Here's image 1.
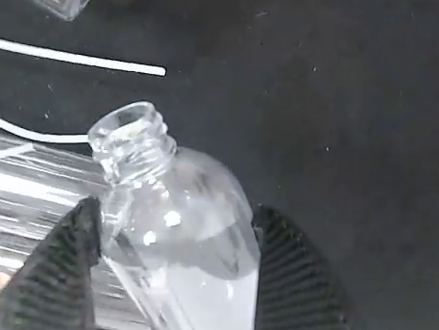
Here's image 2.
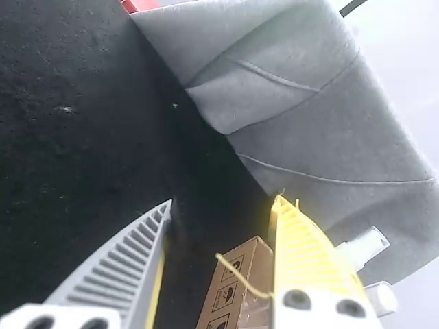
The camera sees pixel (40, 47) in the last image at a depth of 28.6cm.
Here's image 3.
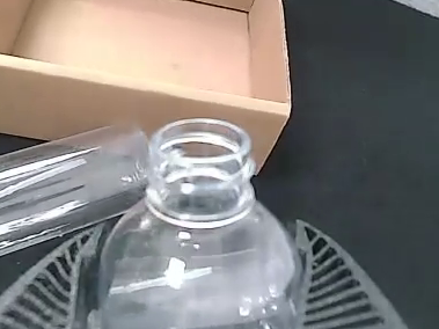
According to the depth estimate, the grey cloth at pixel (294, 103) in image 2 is 39.2cm from the camera.
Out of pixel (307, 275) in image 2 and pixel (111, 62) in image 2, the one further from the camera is pixel (111, 62) in image 2.
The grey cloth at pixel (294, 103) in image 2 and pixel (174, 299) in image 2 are 26.9cm apart.
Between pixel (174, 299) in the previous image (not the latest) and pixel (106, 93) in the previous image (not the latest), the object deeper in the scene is pixel (106, 93) in the previous image (not the latest).
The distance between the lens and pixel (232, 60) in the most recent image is 32.9cm.
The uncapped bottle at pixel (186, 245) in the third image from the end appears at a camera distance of 12.8cm.
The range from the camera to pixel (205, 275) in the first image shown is 13.0cm.
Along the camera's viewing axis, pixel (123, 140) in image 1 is 12.9cm out.
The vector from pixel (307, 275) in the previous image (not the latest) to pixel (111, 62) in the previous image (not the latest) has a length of 33.6cm.
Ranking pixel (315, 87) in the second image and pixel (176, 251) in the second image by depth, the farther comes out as pixel (315, 87) in the second image.
